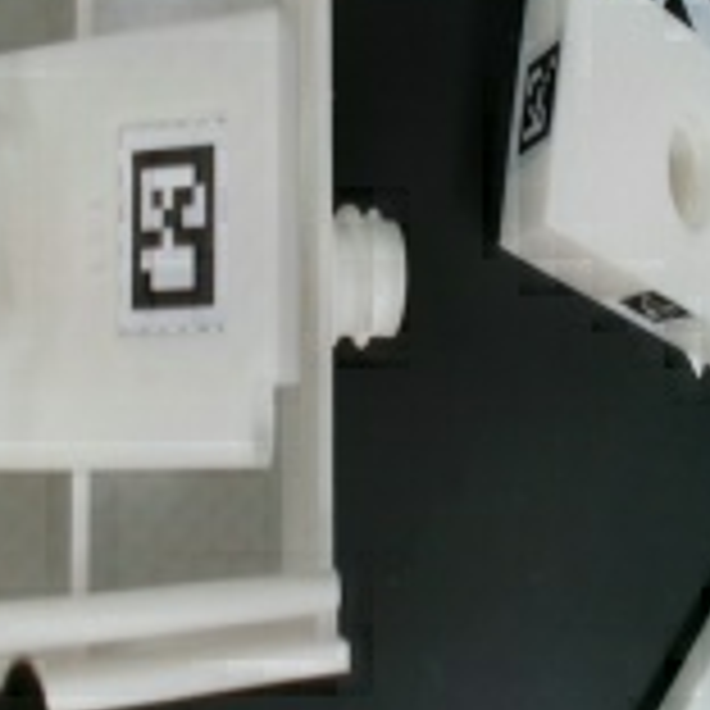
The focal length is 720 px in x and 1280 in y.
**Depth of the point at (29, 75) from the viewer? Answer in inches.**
Somewhere near 6.6 in.

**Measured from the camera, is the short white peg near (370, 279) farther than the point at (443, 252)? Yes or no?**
No.

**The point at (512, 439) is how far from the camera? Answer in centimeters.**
About 26.8 cm.

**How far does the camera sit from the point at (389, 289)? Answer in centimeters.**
Approximately 21.0 cm.

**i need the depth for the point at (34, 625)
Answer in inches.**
Maybe 6.3 in.

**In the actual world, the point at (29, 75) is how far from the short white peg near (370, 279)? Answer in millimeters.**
Around 91 mm.

